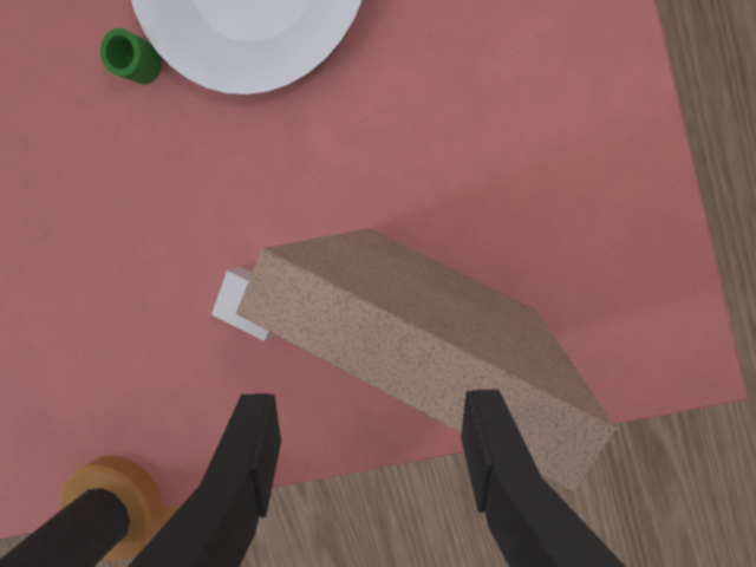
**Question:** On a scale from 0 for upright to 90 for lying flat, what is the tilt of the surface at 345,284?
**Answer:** Approximately 1°

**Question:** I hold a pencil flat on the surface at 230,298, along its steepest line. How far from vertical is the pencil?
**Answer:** Approximately 90°

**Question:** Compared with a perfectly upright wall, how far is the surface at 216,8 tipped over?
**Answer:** Approximately 90°

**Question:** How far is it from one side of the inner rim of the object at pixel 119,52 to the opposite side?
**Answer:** Approximately 1 in

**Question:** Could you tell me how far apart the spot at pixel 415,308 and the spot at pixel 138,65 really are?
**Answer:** Approximately 11 in

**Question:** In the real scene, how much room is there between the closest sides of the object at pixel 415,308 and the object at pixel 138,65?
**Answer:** Approximately 8 in

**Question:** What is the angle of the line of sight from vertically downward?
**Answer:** Approximately 14°

